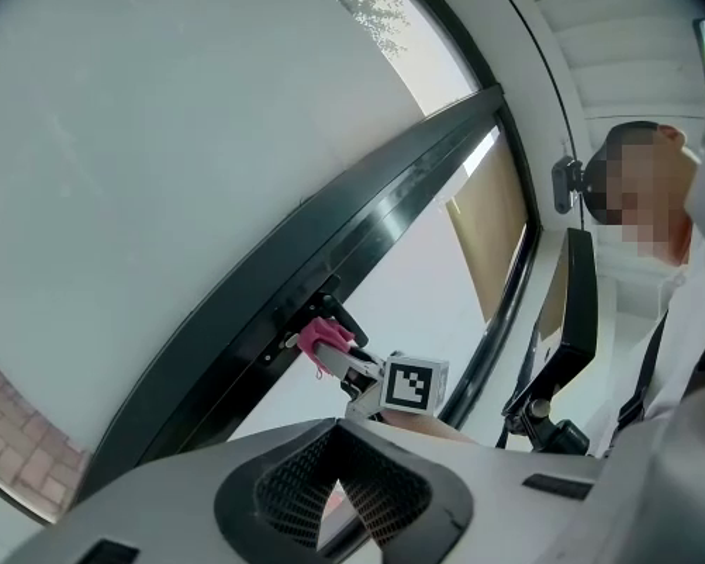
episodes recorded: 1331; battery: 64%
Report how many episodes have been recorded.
1331 episodes

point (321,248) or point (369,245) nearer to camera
Point (321,248).

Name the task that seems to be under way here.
Wiping a door or window handle

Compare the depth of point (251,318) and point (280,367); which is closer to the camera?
Point (251,318).

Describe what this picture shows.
A wide-angle view past a gripper shows a pink cloth held against the handle of a dark-framed glass door or window, with a square black-and-white marker nearby and a person with a blurred face on the right.

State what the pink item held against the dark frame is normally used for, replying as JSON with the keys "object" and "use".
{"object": "pink cloth", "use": "wiping and cleaning surfaces"}

